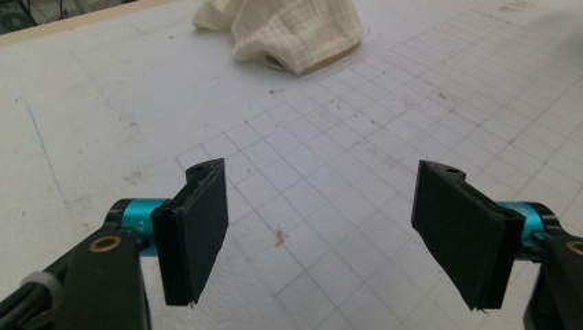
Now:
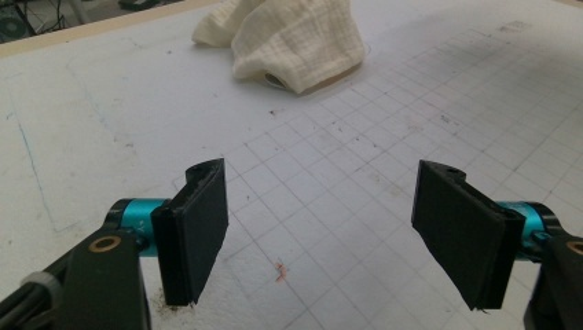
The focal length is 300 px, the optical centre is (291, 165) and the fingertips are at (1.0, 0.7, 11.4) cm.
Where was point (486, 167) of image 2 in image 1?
[482, 140]
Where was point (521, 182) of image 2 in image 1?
[516, 154]
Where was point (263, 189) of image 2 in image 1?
[263, 162]
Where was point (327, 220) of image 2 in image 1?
[326, 191]
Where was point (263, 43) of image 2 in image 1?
[262, 24]
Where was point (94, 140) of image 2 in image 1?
[99, 121]
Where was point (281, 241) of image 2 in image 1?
[280, 210]
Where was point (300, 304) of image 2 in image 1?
[299, 267]
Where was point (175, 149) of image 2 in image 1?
[178, 127]
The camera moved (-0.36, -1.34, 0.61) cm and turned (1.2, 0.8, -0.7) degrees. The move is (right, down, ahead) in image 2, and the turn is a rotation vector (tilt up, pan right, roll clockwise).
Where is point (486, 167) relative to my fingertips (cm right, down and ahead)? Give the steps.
In image 1: (482, 140)
Lens distortion: small
With the camera's turn undone = (482, 140) rotated by (-1.2, -0.8, 0.7) degrees = (476, 149)
Disparity in y = 149 - 167 = -18 px
Pixels from centre = 149 - 165 = -16 px
Depth = (focal length * move down - pixels from centre * move ahead) / disparity = (300 * (-1.34) - (-16) * 0.61) / (-18) = (-402 - (-9.76)) / (-18) = -392.24 / (-18) = 21.8 cm
Right of the camera = (x - centre x) * depth / focal length = (486 - 291) * 21.8 / 300 = 14.2 cm
Down from the camera = (y - centre y) * depth / focal length = (167 - 165) * 21.8 / 300 = 0.1 cm
From the fingertips = (right, down, depth) - fingertips = (14.2, 0.1, 21.8) - (1.0, 0.7, 11.4) = (13.2, -0.6, 10.4) cm
Between the fingers? no
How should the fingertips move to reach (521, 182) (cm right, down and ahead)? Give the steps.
In image 1: (516, 154)
Lens distortion: small
With the camera's turn undone = (516, 154) rotated by (-1.2, -0.8, 0.7) degrees = (510, 163)
Disparity in y = 163 - 182 = -19 px
Pixels from centre = 163 - 165 = -2 px
Depth = (focal length * move down - pixels from centre * move ahead) / disparity = (300 * (-1.34) - (-2) * 0.61) / (-19) = (-402 - (-1.22)) / (-19) = -400.78 / (-19) = 21.1 cm
Right of the camera: about 16.4 cm
Down from the camera: about 1.2 cm
From the fingertips = (right, down, depth) - fingertips = (16.4, 1.2, 21.1) - (1.0, 0.7, 11.4) = (15.4, 0.5, 9.7) cm
Between the fingers? no
